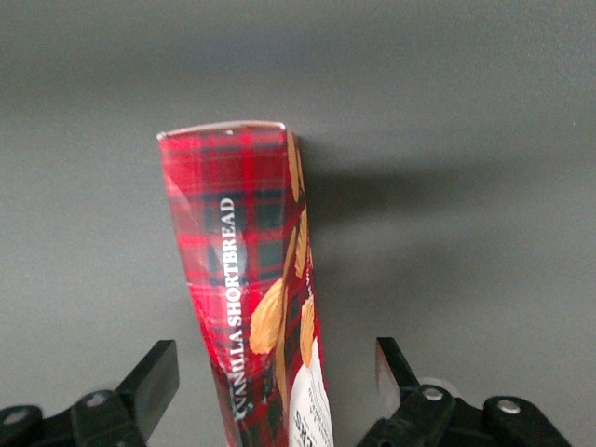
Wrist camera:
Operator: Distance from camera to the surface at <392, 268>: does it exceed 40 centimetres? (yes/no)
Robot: no
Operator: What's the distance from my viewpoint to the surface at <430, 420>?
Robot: 9 centimetres
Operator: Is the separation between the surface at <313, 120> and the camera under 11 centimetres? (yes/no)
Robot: no
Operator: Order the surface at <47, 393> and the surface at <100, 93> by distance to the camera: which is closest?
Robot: the surface at <100, 93>
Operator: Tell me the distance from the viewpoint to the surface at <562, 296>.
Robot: 23 centimetres
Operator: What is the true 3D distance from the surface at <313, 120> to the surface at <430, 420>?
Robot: 16 centimetres
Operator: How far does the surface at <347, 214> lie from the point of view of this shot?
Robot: 22 centimetres
